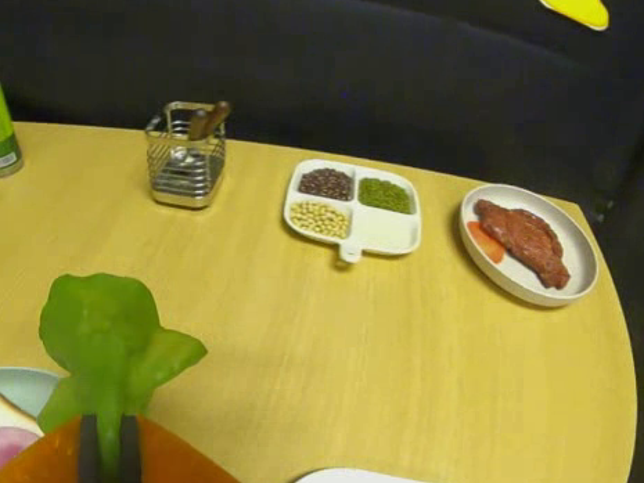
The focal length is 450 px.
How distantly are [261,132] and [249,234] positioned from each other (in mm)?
260

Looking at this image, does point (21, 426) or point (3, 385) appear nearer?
point (21, 426)

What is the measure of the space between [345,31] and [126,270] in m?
0.46

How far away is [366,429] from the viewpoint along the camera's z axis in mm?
340

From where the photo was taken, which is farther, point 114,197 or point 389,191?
point 389,191

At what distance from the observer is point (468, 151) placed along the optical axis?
704mm

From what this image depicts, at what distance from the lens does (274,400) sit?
0.35 meters

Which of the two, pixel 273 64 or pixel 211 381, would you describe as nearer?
pixel 211 381

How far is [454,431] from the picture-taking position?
1.146 ft

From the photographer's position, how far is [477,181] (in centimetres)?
66.2

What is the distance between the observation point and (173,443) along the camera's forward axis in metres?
0.12

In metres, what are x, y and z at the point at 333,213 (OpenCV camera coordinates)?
(0.013, -0.035, 0.515)

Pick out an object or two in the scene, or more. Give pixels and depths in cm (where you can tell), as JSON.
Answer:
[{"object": "leafy greens", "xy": [110, 341]}, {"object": "table", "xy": [324, 375], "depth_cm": 37.3}]

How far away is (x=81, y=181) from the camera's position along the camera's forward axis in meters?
0.53

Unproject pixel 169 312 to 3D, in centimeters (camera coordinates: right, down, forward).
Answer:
(-13.7, 7.5, 39.4)

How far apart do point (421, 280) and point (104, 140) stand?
0.51 meters

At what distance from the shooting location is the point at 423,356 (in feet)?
1.33

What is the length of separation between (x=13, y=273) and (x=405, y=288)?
411 mm
